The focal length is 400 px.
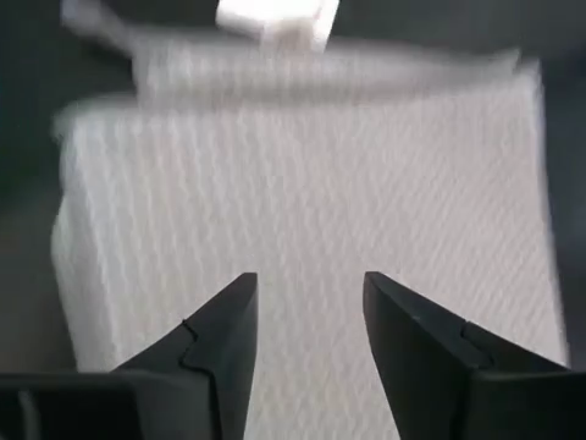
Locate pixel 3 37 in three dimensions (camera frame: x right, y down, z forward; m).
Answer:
(-0.108, -0.068, 0.141)

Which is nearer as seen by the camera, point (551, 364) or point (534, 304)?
point (551, 364)

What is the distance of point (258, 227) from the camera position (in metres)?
0.17

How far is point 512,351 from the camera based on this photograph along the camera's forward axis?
0.07 meters

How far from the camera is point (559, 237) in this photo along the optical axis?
0.22 metres

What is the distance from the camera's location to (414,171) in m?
0.19

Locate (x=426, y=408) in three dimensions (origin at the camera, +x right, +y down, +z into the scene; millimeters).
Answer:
(24, 34, 72)

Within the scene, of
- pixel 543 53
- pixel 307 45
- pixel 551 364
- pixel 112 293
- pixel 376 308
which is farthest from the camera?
pixel 543 53

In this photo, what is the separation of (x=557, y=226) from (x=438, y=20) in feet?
0.41

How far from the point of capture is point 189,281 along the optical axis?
0.515 ft

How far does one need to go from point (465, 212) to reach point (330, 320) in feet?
0.29

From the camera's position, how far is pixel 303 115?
17.6 cm

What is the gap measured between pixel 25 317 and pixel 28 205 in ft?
0.13

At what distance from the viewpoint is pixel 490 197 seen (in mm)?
204

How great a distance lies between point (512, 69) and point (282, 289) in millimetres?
170

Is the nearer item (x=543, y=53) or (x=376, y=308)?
(x=376, y=308)

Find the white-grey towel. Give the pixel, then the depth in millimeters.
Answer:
(309,209), 174 millimeters

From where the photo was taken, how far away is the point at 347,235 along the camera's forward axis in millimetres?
179
